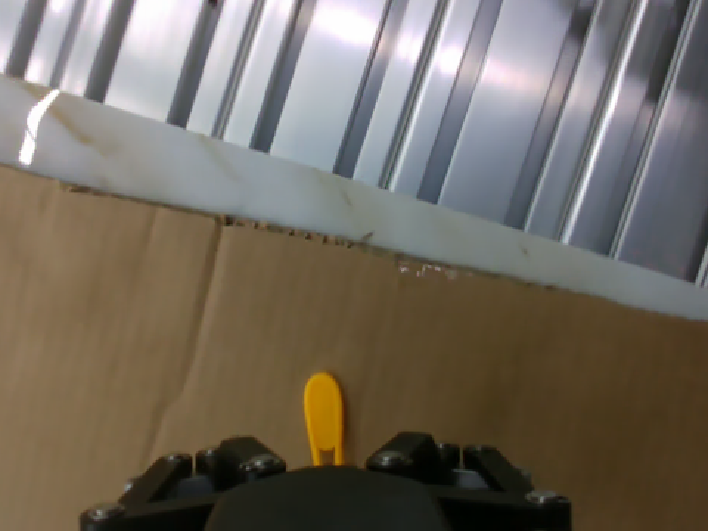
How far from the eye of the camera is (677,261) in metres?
0.295

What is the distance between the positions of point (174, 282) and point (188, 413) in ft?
0.191

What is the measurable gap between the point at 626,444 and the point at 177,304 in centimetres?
20.2

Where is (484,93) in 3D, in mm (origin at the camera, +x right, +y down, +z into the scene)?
(58, -77, 299)

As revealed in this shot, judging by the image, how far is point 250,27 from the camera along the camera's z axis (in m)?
0.302

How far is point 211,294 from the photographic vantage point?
294mm

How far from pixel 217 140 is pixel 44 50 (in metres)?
0.091

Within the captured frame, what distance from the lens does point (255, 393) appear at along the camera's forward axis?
0.293 metres

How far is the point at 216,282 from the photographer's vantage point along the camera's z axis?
0.294 metres

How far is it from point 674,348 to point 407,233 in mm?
123

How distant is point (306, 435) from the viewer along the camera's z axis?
0.958ft

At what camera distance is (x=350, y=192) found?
0.298 meters

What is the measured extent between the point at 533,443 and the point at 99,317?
197 mm

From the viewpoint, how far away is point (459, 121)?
29.9cm

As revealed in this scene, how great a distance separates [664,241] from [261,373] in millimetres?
185

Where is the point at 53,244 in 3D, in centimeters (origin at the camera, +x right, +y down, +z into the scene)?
(-13.4, -1.0, 29.4)

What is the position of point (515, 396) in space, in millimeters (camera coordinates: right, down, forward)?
(69, 56, 289)

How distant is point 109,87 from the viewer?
11.94 inches
